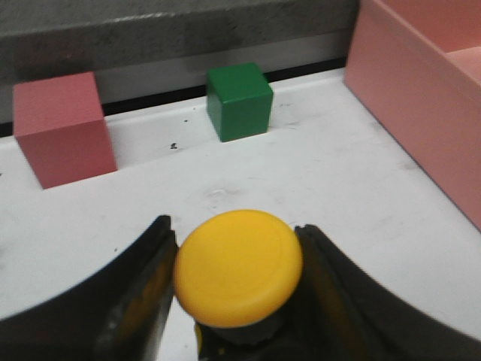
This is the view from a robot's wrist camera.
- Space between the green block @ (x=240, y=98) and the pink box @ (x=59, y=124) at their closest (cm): 9.1 centimeters
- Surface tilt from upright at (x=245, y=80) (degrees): 88 degrees
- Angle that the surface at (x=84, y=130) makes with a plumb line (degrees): 1 degree
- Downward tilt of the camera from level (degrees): 52 degrees
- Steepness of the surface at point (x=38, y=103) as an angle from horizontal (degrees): 1 degree
